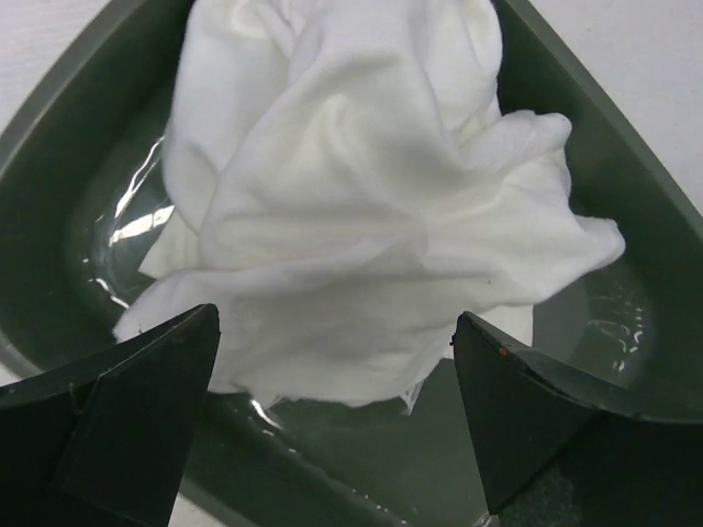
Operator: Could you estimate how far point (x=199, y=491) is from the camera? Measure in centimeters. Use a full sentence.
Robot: Relative to the camera, point (x=199, y=491) sits at a depth of 18.7 centimeters.
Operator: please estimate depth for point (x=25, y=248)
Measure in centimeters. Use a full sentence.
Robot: In camera coordinates, point (x=25, y=248) has a depth of 19.0 centimeters.
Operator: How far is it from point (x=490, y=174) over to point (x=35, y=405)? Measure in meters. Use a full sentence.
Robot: A string stretched from point (x=490, y=174) to point (x=35, y=405) would measure 0.171 meters.
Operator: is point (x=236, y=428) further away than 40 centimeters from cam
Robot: No
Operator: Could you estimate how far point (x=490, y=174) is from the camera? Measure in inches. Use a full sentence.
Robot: The range from the camera to point (x=490, y=174) is 7.2 inches.
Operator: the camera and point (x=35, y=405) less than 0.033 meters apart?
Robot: No
